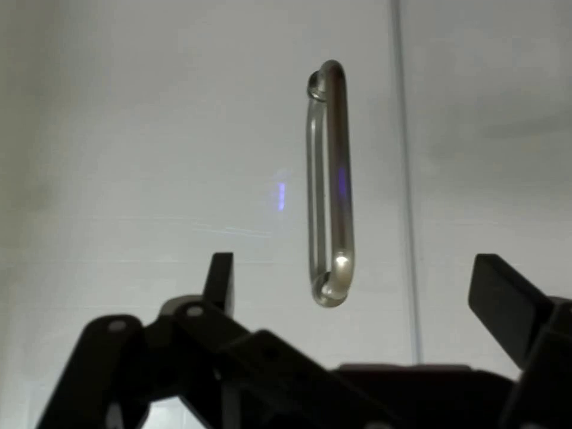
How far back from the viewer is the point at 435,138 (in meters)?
1.101

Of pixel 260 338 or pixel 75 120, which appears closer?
pixel 260 338

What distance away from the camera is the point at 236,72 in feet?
3.560

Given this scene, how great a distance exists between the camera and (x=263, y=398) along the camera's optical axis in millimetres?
86

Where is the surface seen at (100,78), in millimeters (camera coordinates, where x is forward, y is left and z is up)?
(1066, 456, 335)

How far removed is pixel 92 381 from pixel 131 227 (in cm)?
100.8

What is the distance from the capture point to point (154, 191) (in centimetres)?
105.8

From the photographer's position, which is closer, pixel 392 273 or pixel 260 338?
pixel 260 338

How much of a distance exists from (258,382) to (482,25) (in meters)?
1.230

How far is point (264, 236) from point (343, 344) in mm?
310

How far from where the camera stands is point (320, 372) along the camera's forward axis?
0.085 metres

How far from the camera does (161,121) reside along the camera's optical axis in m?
1.077

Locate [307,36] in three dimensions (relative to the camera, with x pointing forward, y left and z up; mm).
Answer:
(1074, -51, 436)

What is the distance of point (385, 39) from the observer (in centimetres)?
108.2

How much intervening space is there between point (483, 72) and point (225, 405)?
119.6 cm

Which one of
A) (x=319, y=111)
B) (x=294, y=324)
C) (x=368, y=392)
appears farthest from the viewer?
(x=294, y=324)

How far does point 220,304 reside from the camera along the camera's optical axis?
126 millimetres

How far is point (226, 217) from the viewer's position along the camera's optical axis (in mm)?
1059

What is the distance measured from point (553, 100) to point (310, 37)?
0.624 metres

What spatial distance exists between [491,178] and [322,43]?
0.537m

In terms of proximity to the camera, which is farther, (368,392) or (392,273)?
(392,273)

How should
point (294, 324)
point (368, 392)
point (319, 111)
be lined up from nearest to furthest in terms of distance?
1. point (368, 392)
2. point (319, 111)
3. point (294, 324)

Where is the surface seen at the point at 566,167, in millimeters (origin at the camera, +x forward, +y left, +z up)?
(1087, -686, 114)
